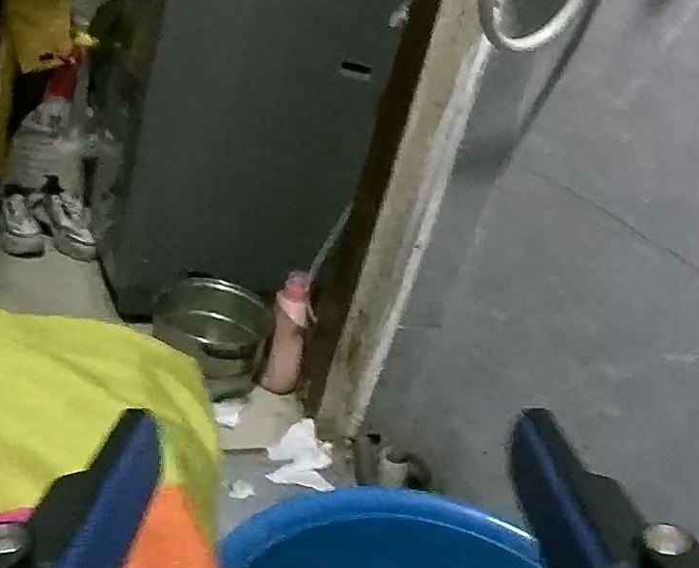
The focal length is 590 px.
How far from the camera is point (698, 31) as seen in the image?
55.0 centimetres

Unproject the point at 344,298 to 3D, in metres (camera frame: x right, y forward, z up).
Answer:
(-0.008, 0.976, -0.024)

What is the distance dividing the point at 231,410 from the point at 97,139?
84.9cm

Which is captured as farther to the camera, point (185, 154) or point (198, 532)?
point (185, 154)

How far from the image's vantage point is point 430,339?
981mm

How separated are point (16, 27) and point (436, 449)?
138.9 cm

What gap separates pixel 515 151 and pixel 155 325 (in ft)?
2.195

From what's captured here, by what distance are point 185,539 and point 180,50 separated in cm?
94.5

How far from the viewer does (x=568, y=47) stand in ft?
2.423

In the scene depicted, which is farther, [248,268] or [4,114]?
[4,114]

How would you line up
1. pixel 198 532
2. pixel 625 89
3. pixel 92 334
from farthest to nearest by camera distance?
pixel 625 89 > pixel 92 334 > pixel 198 532

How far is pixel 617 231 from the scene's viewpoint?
66.8 cm

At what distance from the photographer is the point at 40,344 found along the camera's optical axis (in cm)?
24.7

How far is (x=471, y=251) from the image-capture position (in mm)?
915

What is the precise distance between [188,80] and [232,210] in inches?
10.83

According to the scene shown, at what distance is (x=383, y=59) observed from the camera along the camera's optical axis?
1126 millimetres

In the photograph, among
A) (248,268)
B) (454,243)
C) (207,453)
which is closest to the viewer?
(207,453)

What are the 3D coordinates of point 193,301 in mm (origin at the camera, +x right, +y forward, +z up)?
(-300, 1113, -34)

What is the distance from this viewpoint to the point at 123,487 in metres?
0.090

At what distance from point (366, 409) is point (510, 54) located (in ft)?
2.063

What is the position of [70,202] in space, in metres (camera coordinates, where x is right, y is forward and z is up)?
(-0.709, 1.382, 0.206)

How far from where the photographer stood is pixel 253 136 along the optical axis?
1083 millimetres

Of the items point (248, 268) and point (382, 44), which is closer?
point (382, 44)
